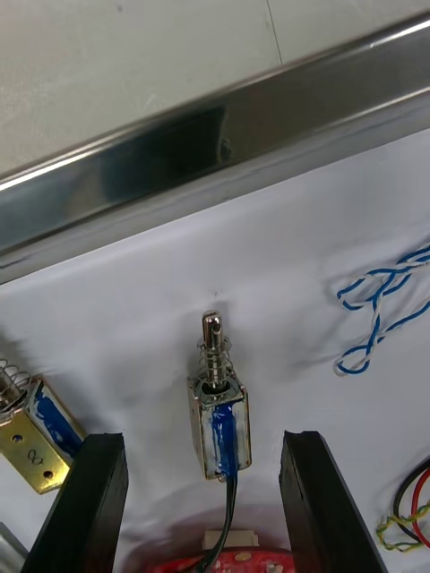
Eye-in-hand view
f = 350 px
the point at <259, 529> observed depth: 14.4cm
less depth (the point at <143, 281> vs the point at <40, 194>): The point at <40, 194>
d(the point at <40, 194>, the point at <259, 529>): 15.3cm
